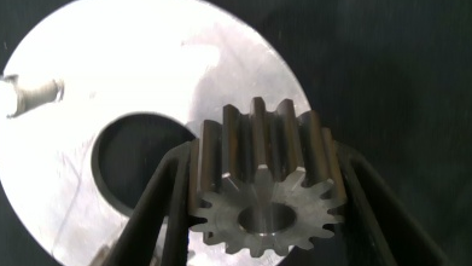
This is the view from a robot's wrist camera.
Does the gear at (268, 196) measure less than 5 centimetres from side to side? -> Yes.
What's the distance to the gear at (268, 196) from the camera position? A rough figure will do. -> Approximately 10 centimetres.
